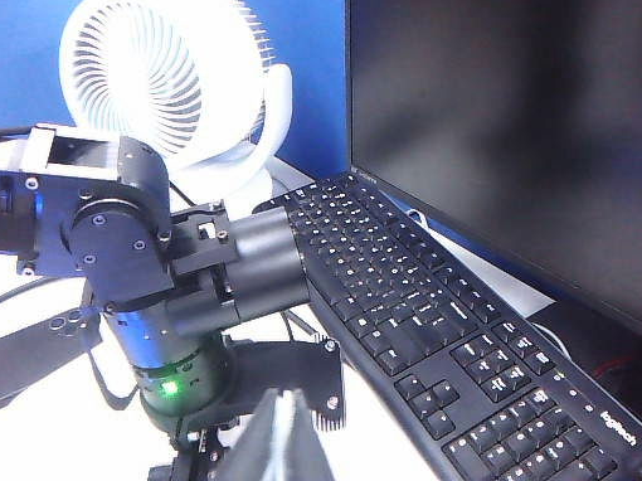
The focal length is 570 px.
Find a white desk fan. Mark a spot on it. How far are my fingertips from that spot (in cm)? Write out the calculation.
Where the fingertips would meet: pixel (283, 399), depth ≈ 9.6 cm
White desk fan: pixel (166, 66), depth ≈ 58.1 cm
Forward = object depth - fingertip depth = 58.1 - 9.6 = 48.5 cm
Right of the fingertips ≈ -16.4 cm
Down from the fingertips ≈ -14.9 cm
Distance = √(forward² + right² + down²) = √(48.5² + (-16.4)² + (-14.9)²) = 53.3 cm
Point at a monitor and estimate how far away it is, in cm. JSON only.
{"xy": [540, 22], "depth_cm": 33.9}
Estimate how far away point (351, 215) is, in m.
0.656
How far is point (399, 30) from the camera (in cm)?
42.5
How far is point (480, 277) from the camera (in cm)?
60.5
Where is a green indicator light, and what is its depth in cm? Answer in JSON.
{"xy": [169, 387], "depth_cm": 31.9}
